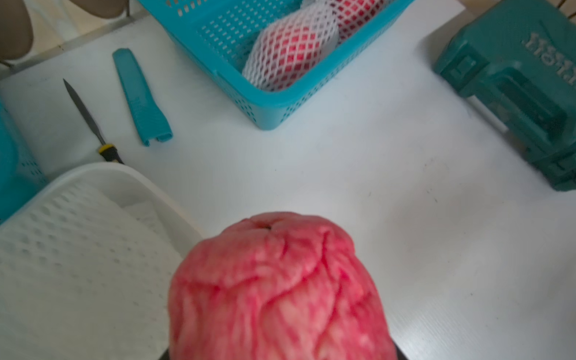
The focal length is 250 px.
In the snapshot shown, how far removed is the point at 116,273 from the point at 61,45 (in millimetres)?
329

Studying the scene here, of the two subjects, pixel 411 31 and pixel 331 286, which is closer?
pixel 331 286

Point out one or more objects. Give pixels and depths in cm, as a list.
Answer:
- knife (86,117): 28.3 cm
- apple (283,314): 5.7 cm
- white tub (104,169): 20.1 cm

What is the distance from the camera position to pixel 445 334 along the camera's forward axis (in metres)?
0.250

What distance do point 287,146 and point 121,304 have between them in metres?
0.215

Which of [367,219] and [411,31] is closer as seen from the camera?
[367,219]

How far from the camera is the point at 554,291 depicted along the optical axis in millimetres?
280

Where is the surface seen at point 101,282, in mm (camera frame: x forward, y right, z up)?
(172, -134, -69)

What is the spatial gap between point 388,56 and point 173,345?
1.372 feet

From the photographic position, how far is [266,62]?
26.9 cm

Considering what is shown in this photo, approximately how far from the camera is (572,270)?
0.292 meters

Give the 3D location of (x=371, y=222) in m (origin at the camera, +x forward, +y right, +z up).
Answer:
(0.282, 0.095, -0.046)

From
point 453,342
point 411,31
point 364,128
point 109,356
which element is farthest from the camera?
point 411,31

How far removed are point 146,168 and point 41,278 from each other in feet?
0.430

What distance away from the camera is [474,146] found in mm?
337

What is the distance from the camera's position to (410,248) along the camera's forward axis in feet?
0.908

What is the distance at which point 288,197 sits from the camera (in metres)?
0.280

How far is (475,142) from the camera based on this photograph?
0.340 metres
